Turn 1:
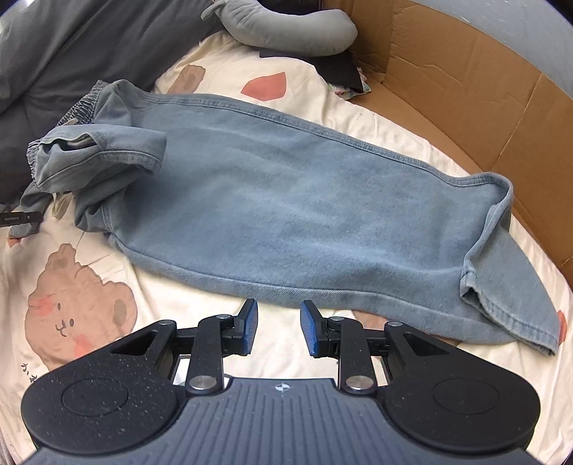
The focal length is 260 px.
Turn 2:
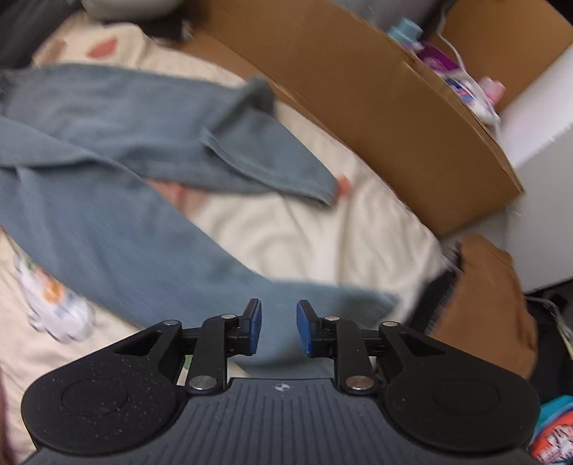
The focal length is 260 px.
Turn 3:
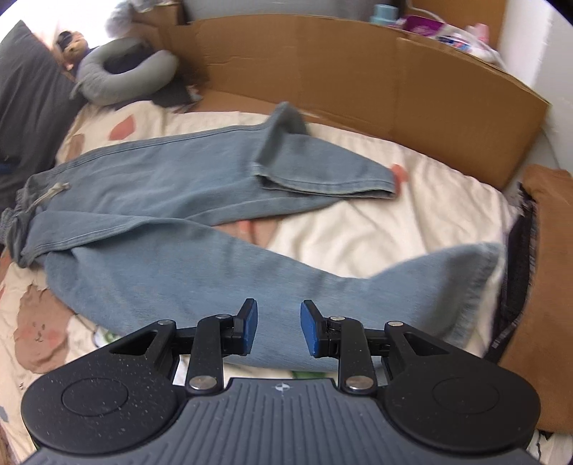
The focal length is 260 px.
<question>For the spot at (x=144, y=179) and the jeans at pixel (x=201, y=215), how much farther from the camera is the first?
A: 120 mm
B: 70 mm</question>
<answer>B: 70 mm</answer>
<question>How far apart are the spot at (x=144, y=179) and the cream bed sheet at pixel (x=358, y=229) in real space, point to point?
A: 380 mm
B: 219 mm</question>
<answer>A: 380 mm</answer>
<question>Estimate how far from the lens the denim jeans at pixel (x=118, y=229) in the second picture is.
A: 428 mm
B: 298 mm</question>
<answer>B: 298 mm</answer>
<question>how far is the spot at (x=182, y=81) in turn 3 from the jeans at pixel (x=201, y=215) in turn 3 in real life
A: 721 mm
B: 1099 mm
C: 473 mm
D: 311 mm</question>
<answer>C: 473 mm</answer>
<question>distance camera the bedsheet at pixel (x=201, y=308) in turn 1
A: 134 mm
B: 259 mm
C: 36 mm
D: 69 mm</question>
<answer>B: 259 mm</answer>
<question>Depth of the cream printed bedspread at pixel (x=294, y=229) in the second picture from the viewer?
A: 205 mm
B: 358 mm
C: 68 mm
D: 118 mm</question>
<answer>B: 358 mm</answer>
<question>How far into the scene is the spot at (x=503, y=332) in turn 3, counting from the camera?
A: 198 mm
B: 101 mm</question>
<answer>A: 198 mm</answer>
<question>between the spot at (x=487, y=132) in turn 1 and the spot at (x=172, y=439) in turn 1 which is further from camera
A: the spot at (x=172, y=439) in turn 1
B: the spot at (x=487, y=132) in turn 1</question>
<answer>B: the spot at (x=487, y=132) in turn 1</answer>
